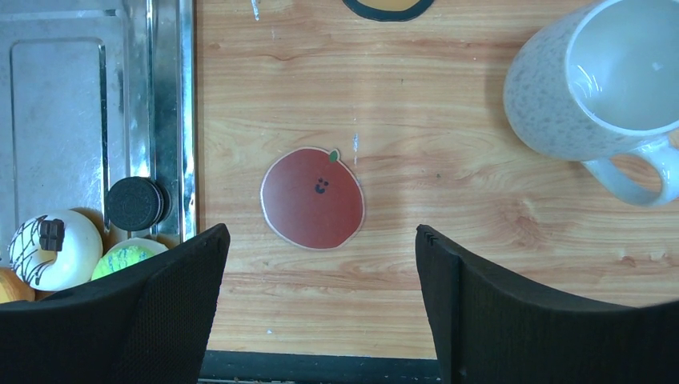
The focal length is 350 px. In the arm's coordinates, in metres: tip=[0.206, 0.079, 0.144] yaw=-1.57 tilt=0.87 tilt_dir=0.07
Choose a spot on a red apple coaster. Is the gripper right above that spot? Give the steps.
Red apple coaster: at (310, 194)
Where the gripper would land: (343, 213)
Error right in the image ≈ -0.027 m
Error up in the image ≈ 0.016 m
Image right, in the arm's axes = (cos(yaw), sin(yaw)) = (cos(-1.57), sin(-1.57)) = (0.001, -1.000)
Image up, in the arm's axes = (-sin(yaw), cos(yaw)) = (1.000, 0.001)
Move = error right * image right + error up * image up = -0.027 * (0.001, -1.000) + 0.016 * (1.000, 0.001) = (0.016, 0.027) m
Target = tip + move = (0.206, 0.079) + (0.016, 0.027) = (0.222, 0.106) m
Distance to move = sqrt(0.016^2 + 0.027^2) = 0.031 m
Lined up (within 0.02 m)? 0.031 >= 0.02, so no
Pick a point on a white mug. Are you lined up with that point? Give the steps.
White mug: at (592, 80)
Where the gripper would land: (343, 213)
Error right in the image ≈ 0.187 m
Error up in the image ≈ 0.101 m
Image right, in the arm's axes = (cos(yaw), sin(yaw)) = (cos(-1.57), sin(-1.57)) = (0.001, -1.000)
Image up, in the arm's axes = (-sin(yaw), cos(yaw)) = (1.000, 0.001)
Move = error right * image right + error up * image up = 0.187 * (0.001, -1.000) + 0.101 * (1.000, 0.001) = (0.101, -0.187) m
Target = tip + move = (0.206, 0.079) + (0.101, -0.187) = (0.307, -0.108) m
Distance to move = sqrt(0.101^2 + (-0.187)^2) = 0.213 m
Lined up (within 0.02 m)? 0.213 >= 0.02, so no
